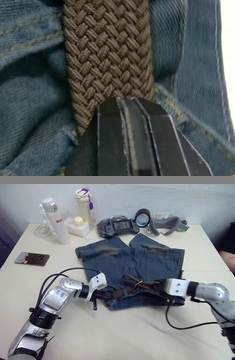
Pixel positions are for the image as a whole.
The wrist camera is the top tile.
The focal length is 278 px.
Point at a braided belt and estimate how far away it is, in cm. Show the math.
Position in the image: (109, 43)
Opposite edges: (67, 59), (151, 54)
Span in the image = sqrt((151 - 67)^2 + (59 - 54)^2) = 84 px
True span ≈ 2.8 cm
Depth = focal length * true span / span in the image = 278 * 2.8 / 84 = 9.3 cm
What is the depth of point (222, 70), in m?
0.132
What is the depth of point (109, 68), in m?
0.091
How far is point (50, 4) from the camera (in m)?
0.097
